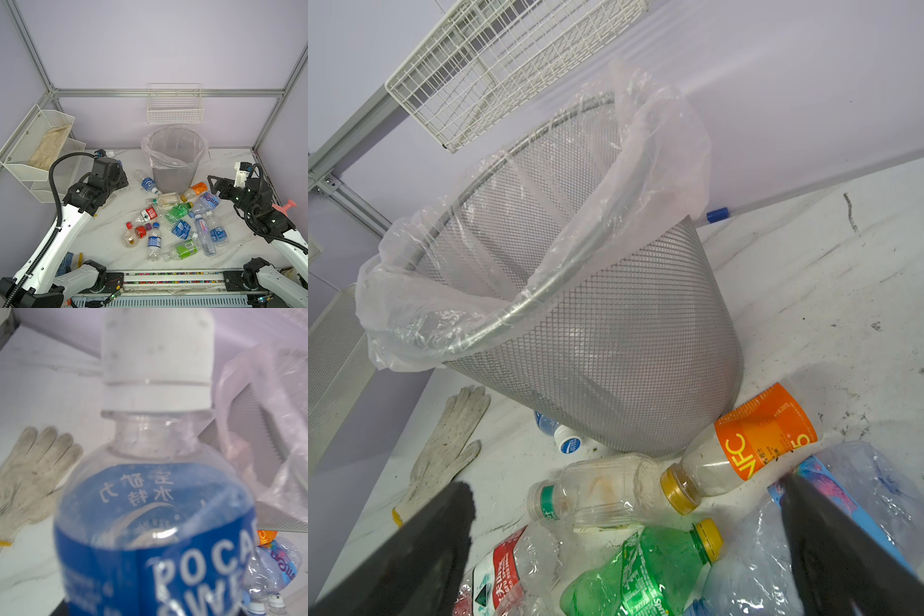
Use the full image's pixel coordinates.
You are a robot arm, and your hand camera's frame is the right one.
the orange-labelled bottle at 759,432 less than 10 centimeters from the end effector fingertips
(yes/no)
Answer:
No
